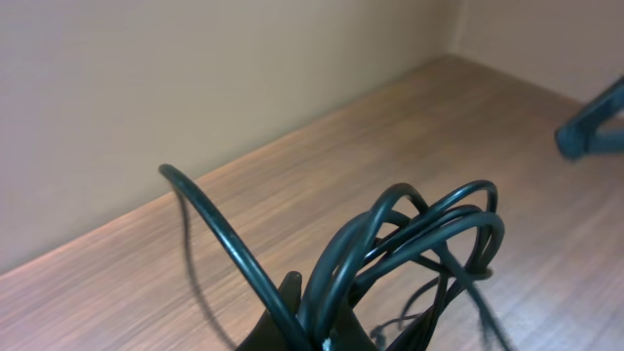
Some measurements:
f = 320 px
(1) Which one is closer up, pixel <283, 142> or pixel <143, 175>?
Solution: pixel <143, 175>
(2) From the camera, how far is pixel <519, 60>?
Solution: 77.6 cm
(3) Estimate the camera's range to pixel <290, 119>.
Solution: 71.3 cm
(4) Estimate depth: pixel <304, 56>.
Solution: 64.1 cm
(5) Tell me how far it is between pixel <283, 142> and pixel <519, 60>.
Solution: 62.1 cm
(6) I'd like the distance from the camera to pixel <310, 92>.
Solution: 70.4 cm
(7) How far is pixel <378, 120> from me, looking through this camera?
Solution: 72.0 cm
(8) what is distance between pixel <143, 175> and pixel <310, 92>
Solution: 37.9 cm
